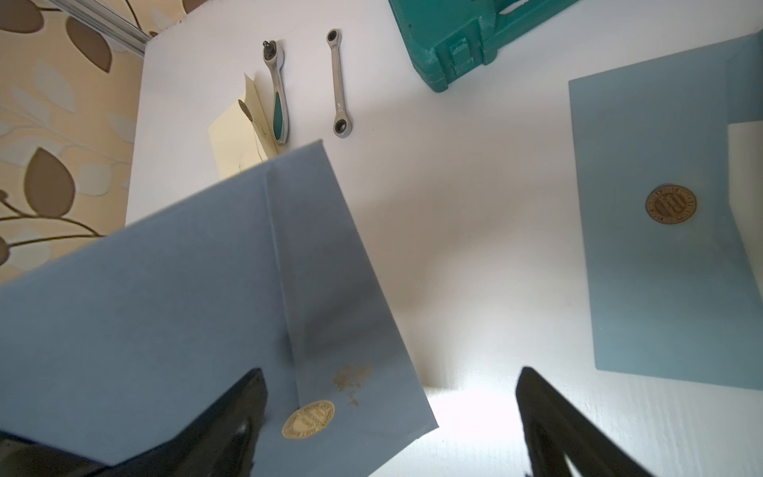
### How far ahead of the fingertips is the grey sheet at pixel column 676, row 307, measured along the gripper's pointing direction? Answer in cm. Return JSON.
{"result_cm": 8.5}

### Distance of the green case at pixel column 454, row 32 from the lens? Answer in cm. Return JSON.
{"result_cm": 23.2}

### Is the grey sheet at pixel column 676, row 307 right of the gripper or left of it? Return JSON.
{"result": "right"}

### does the tool need to go right to center on the green case at pixel column 454, row 32
Return JSON.
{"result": true}

### Forward distance along the gripper's axis, fingertips to the spanner at pixel column 343, row 125? Answer in cm. Return JSON.
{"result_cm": 28.9}

### Across and up/down, how far is the spanner at pixel column 343, row 125 from where the TCP is pointing? Answer in cm. Return JSON. Count right and up as positive.
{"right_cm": -5.8, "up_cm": 5.3}

